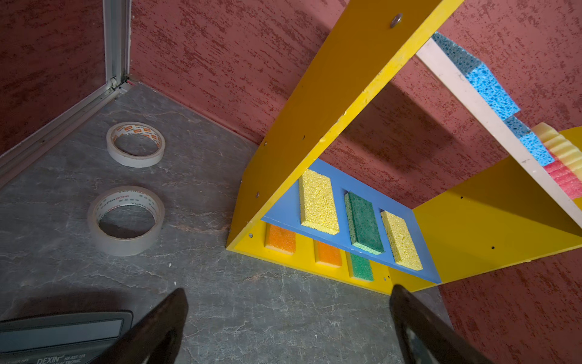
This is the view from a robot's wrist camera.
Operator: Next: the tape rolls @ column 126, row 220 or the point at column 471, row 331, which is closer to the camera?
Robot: The tape rolls @ column 126, row 220
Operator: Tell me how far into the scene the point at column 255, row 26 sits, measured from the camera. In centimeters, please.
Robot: 43.8 centimeters
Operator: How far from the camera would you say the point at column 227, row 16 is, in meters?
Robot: 0.430 meters
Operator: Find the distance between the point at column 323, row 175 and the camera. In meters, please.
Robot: 0.439 meters
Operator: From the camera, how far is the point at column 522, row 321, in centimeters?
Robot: 59.5 centimeters
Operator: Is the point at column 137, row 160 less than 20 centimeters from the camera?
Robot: No
